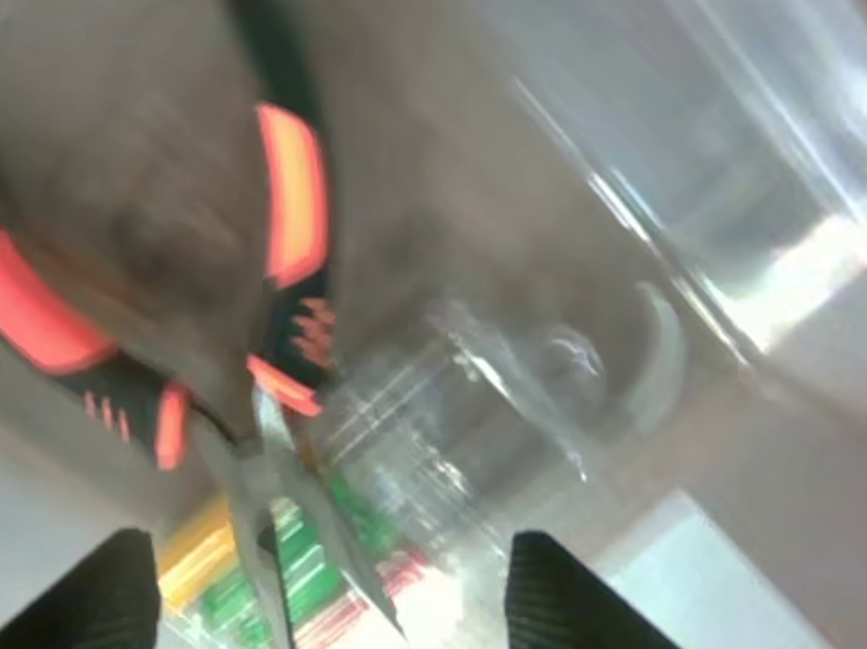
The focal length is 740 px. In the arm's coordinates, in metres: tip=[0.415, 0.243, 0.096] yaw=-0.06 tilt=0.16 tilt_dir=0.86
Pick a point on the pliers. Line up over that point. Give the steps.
Pliers: pixel (146, 405)
Going straight down, the gripper lands at: (298, 351)
Error right in the picture ~ -0.034 m
Error up in the picture ~ -0.012 m
Picture right, in the arm's axes = (cos(yaw), sin(yaw)) = (cos(-0.06), sin(-0.06)) = (0.998, -0.060)
Picture up, in the arm's axes = (-sin(yaw), cos(yaw)) = (0.060, 0.998)
Move = error right * picture right + error up * picture up = -0.034 * (0.998, -0.060) + (-0.012) * (0.060, 0.998) = (-0.035, -0.010) m
New position = tip + move = (0.415, 0.243) + (-0.035, -0.010) = (0.380, 0.233) m
Distance to move = sqrt((-0.035)**2 + (-0.010)**2) = 0.036 m
Already lined up (within 0.02 m)? 0.036 >= 0.02, so no
